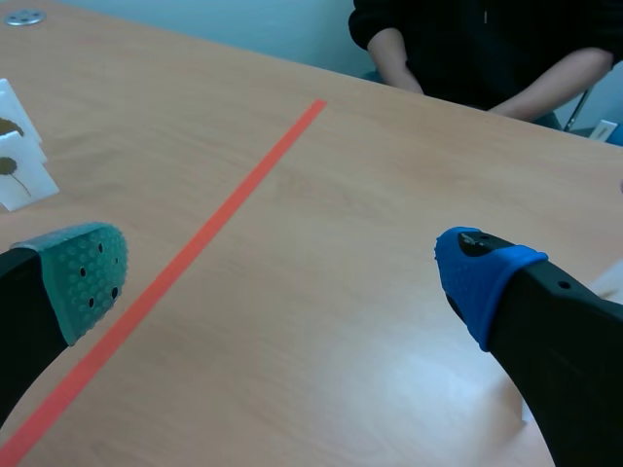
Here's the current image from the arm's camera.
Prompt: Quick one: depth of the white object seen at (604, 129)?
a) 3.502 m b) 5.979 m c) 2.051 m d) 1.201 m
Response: d)

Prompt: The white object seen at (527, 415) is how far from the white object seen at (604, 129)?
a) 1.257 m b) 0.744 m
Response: a)

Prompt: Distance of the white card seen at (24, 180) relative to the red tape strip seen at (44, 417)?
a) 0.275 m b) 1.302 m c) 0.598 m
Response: a)

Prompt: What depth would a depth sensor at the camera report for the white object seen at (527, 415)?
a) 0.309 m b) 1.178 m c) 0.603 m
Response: a)

